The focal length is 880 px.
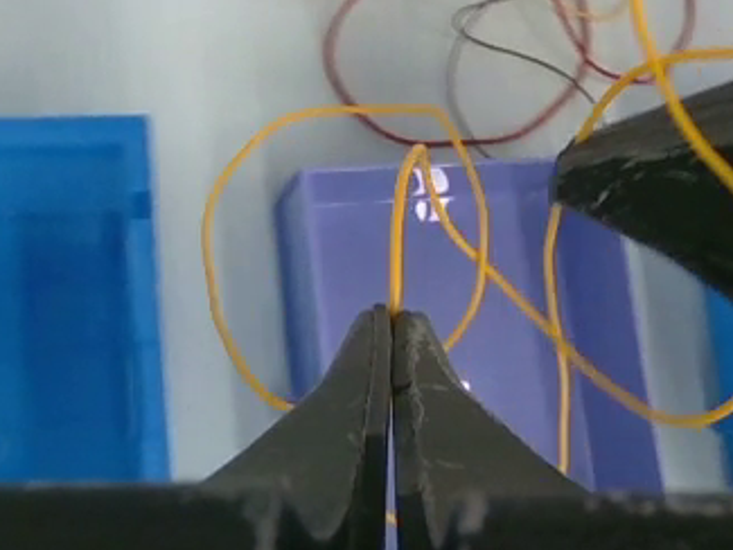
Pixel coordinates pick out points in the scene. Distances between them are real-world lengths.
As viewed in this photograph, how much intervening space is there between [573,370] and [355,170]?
7.25 inches

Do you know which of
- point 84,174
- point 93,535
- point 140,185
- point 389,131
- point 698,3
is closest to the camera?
point 93,535

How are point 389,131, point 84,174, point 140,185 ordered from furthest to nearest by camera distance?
point 389,131 → point 84,174 → point 140,185

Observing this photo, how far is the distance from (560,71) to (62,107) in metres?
0.291

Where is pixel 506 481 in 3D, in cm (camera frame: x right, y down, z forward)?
(1.3, 1.8, 7.9)

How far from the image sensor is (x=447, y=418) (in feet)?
0.311

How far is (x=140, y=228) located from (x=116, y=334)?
0.112 metres

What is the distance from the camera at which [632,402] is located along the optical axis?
449 mm

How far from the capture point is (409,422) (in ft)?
0.309

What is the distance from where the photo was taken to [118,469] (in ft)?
1.418

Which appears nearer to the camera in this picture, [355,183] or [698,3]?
[355,183]

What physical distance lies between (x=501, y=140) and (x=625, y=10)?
0.133 metres

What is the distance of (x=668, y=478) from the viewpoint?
51.5 cm

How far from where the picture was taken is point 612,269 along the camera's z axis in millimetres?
460

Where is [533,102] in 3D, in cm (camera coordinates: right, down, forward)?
(10.2, -10.5, 52.7)

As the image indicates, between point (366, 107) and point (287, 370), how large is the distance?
15.3cm

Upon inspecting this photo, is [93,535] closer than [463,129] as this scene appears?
Yes

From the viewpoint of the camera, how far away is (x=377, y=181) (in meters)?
0.442

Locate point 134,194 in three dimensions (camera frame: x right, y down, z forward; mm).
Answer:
(-90, -32, 346)

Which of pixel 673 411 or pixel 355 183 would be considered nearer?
pixel 355 183

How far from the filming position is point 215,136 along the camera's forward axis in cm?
47.0

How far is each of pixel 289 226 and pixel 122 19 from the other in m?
0.147

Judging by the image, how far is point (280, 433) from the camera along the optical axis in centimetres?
9.2
